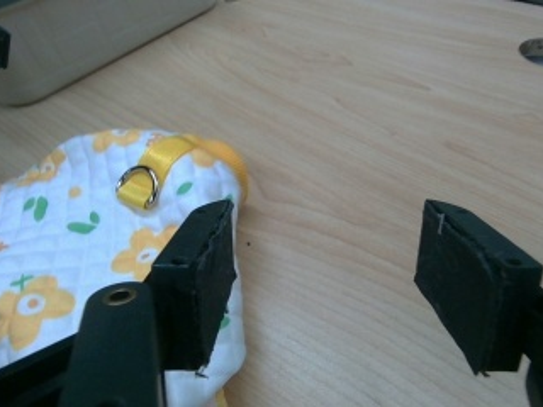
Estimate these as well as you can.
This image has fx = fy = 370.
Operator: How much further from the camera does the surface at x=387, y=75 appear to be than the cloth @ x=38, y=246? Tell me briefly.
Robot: 13.5 cm behind.
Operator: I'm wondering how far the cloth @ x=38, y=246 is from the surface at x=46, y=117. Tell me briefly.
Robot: 19.0 cm
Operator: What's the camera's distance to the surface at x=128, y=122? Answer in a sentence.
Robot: Its depth is about 29.5 cm.
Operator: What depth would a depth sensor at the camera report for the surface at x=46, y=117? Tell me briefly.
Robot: 31.1 cm or so.
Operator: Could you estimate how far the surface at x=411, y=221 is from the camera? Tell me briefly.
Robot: 20.7 cm.
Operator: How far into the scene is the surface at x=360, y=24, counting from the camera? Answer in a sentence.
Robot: I'd say 35.8 cm.
